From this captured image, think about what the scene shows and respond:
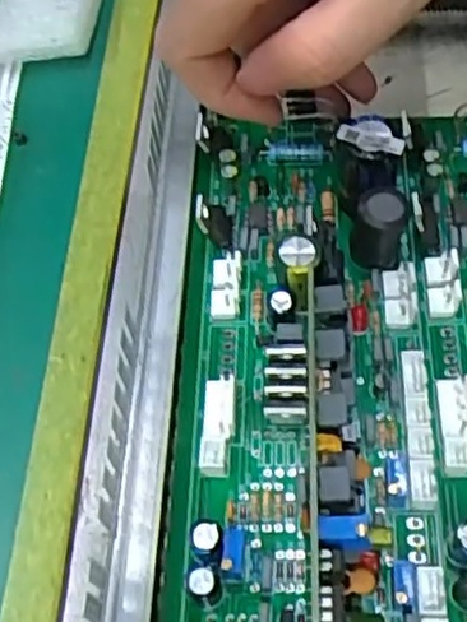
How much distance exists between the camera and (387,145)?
0.22 m

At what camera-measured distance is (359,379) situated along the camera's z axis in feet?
0.72

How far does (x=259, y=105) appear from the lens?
0.764ft

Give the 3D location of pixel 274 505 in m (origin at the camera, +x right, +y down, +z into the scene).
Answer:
(0.010, 0.047, 0.203)

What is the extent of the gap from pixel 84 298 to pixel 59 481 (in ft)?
0.16

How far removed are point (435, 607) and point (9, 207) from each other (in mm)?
160

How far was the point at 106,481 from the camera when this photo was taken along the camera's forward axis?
201 mm

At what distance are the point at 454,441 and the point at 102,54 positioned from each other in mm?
162

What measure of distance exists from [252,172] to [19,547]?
12.9cm

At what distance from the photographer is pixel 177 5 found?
0.687 ft

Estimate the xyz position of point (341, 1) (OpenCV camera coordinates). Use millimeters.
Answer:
(27, -77, 200)

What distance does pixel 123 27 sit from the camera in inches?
10.56

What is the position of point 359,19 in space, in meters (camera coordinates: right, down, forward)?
(0.032, -0.073, 0.201)

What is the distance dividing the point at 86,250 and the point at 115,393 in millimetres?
41

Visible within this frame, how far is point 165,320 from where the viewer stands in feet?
0.74

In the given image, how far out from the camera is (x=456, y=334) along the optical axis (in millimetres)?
223

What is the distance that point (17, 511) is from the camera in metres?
0.19
